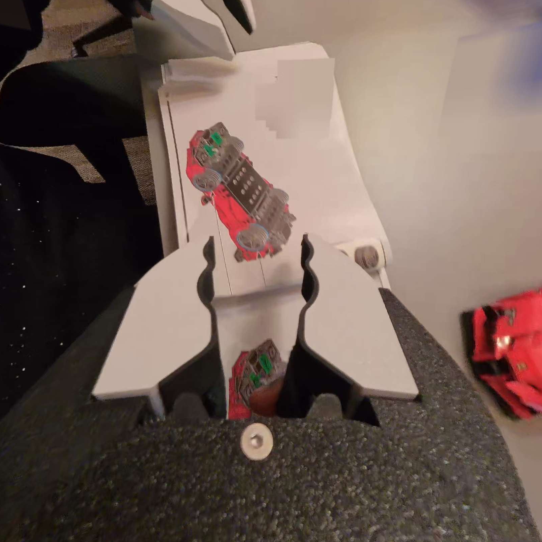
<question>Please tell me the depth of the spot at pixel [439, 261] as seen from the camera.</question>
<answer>18.8 cm</answer>
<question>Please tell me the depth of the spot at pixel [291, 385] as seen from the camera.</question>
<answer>15.8 cm</answer>
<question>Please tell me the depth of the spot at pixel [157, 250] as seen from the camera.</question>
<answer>22.3 cm</answer>
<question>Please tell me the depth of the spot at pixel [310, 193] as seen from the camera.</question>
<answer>18.1 cm</answer>
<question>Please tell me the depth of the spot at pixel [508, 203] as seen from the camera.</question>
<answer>19.8 cm</answer>
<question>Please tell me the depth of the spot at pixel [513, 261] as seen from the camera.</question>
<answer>19.0 cm</answer>
